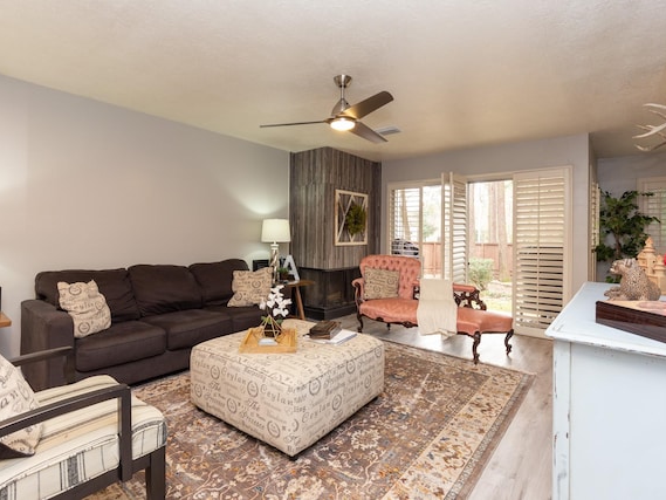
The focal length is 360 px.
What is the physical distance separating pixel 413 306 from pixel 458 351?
678 millimetres

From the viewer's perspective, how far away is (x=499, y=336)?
4648mm

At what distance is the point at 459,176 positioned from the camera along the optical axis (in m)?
5.11

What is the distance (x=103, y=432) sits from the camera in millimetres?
1474

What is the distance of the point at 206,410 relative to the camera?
8.20ft

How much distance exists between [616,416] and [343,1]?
2.24 meters

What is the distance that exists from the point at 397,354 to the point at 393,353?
0.05m

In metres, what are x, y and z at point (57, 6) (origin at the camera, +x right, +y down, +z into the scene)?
(-1.58, -1.40, 2.08)

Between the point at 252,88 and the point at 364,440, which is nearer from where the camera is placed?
the point at 364,440

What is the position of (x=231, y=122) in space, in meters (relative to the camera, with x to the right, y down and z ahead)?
(-1.17, -1.47, 4.16)

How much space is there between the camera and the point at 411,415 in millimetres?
2598

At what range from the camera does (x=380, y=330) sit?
4860 mm

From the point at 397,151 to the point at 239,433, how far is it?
4.51 m

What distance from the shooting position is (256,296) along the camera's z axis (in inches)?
162

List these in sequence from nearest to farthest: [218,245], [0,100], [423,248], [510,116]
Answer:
[0,100]
[510,116]
[218,245]
[423,248]

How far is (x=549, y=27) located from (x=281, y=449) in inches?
117

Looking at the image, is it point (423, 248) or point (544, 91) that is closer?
point (544, 91)

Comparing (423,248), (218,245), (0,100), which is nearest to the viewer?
(0,100)

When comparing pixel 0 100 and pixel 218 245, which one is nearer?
pixel 0 100

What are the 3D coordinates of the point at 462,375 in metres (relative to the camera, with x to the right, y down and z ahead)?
(1.19, 1.15, 3.32)

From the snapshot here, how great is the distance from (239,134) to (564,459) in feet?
14.9

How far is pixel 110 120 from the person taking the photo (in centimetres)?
368

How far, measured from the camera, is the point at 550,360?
374cm
